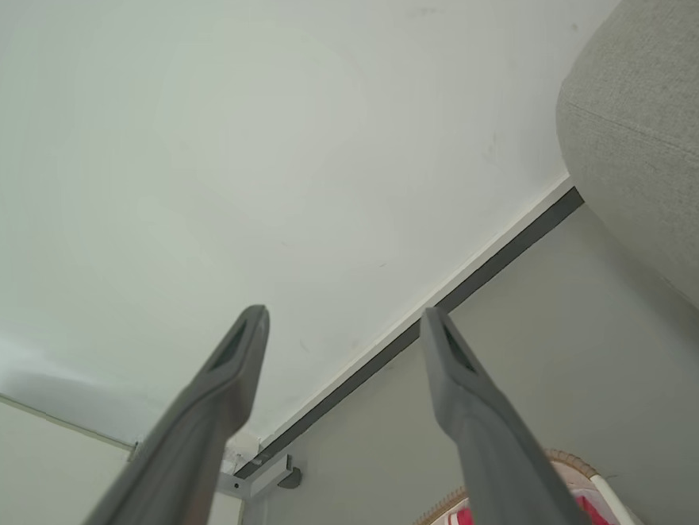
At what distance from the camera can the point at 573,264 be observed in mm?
667

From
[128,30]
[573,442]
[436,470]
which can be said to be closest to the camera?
[573,442]

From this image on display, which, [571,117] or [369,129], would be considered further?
[369,129]

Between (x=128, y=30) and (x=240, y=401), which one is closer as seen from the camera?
(x=240, y=401)

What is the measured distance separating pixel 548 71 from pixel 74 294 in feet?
3.190

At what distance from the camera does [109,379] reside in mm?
940

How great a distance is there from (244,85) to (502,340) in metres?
0.608

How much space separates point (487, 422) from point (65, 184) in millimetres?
818

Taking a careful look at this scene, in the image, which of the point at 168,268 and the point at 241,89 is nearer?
the point at 241,89

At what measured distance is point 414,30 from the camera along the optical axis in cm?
57.4

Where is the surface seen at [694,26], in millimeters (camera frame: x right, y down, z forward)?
(230, -158, 253)

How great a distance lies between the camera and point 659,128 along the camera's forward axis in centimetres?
26.2

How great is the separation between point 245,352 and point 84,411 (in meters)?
1.210

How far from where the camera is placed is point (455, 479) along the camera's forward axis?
1.985 ft

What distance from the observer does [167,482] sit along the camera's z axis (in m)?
0.060

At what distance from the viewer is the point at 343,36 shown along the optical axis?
576 mm

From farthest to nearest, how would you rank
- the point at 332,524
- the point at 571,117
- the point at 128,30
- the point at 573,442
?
the point at 332,524
the point at 128,30
the point at 573,442
the point at 571,117

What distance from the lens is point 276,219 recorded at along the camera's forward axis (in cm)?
72.6

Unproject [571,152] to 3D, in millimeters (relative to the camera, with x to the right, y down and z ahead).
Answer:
(223, -111, 393)

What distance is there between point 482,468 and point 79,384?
3.812ft

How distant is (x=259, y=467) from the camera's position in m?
1.099

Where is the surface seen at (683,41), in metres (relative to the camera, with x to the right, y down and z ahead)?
(0.226, -0.150, 0.259)

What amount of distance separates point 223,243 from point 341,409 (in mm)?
526
